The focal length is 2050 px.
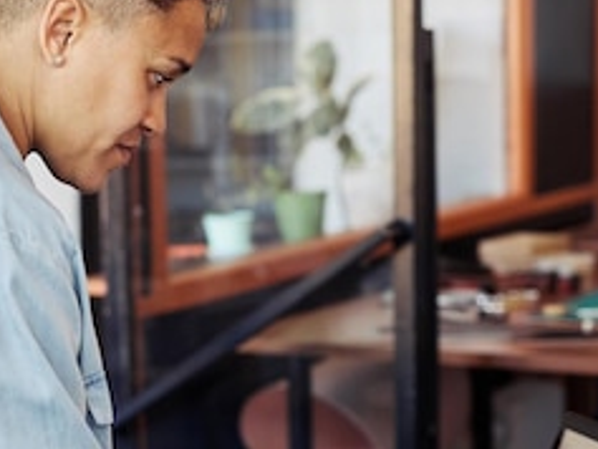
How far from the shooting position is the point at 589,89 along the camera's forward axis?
635 centimetres

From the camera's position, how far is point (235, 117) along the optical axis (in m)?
4.37

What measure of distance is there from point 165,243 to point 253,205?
28 cm

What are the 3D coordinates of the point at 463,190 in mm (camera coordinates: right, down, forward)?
(455, -94, 5702)

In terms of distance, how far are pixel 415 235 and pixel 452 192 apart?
176cm

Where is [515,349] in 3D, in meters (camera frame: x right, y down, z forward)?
(0.44, 0.25, 4.17)

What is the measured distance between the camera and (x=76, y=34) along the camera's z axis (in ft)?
5.69

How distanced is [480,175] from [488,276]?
77cm

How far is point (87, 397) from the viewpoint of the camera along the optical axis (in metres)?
1.70

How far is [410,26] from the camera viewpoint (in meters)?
3.76

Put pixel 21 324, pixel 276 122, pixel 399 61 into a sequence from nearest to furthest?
pixel 21 324 → pixel 399 61 → pixel 276 122

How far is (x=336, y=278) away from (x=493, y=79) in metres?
1.99

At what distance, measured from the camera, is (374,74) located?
4.31 m

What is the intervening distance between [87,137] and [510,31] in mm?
4394

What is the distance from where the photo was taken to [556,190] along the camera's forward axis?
6.18m

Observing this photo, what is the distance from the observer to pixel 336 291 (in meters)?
4.15

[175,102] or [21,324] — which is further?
[175,102]

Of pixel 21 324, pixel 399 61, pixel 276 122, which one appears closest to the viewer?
pixel 21 324

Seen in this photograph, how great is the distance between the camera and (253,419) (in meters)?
4.25

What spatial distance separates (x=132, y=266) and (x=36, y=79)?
7.82 feet

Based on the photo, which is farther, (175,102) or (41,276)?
(175,102)

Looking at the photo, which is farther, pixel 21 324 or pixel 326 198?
pixel 326 198

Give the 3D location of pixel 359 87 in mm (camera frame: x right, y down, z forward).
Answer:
(130, -295, 4414)
